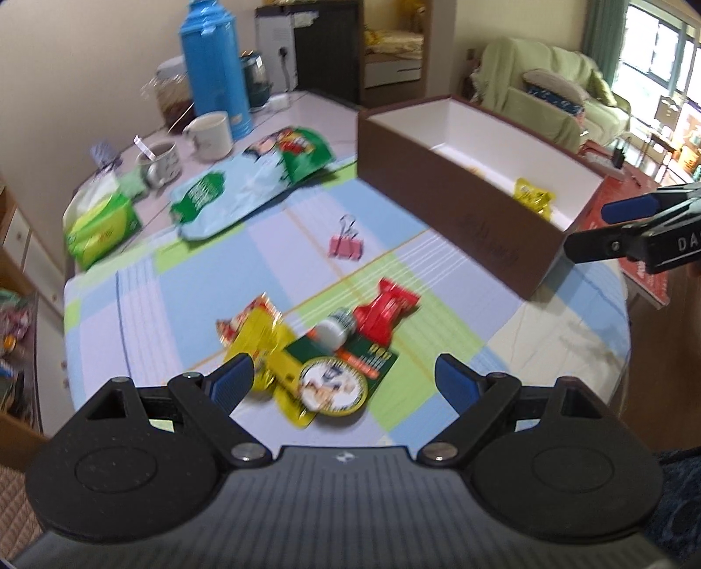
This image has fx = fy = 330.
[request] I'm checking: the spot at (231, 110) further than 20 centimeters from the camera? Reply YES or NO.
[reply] YES
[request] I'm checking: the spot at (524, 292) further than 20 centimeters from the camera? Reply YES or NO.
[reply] YES
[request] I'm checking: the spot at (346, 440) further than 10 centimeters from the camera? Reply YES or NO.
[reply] YES
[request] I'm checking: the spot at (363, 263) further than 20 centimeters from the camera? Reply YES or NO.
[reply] YES
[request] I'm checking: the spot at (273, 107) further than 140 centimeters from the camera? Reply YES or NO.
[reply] NO
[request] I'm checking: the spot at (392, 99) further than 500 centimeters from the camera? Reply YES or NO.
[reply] NO
